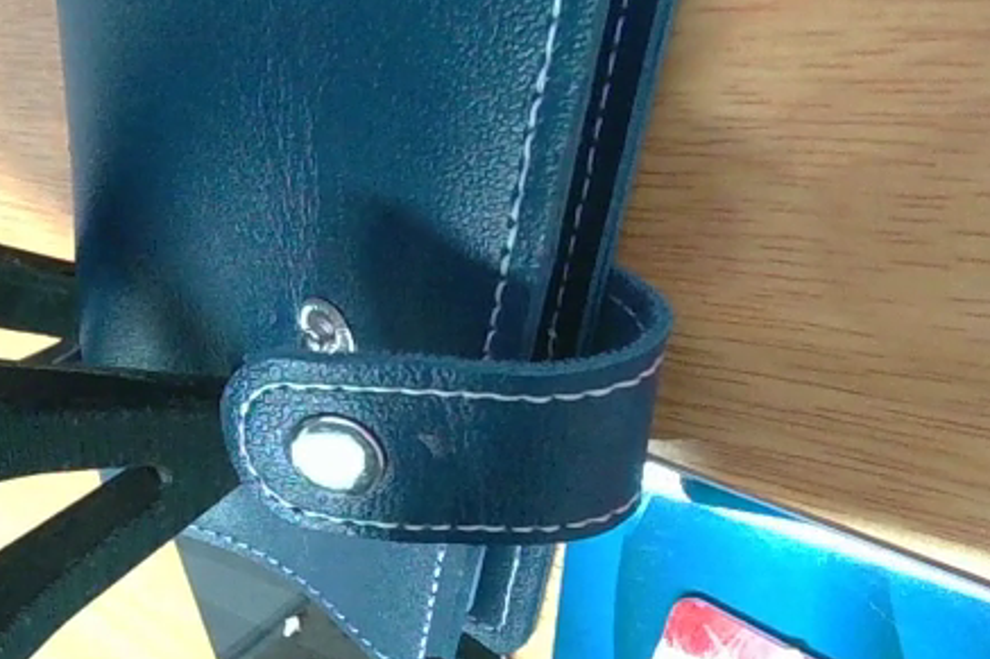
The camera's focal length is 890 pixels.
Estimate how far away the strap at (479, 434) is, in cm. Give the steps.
Real span ≈ 4.1 cm
Endpoints: (256, 492), (655, 389)
Span in pixels = √((655 − 256)² + (492 − 389)²) = 412 px
Depth = focal length × real span ÷ span in pixels = 890 × 4.1 ÷ 412 = 8.9 cm
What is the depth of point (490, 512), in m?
0.085
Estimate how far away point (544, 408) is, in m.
0.079
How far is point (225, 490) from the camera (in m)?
0.126
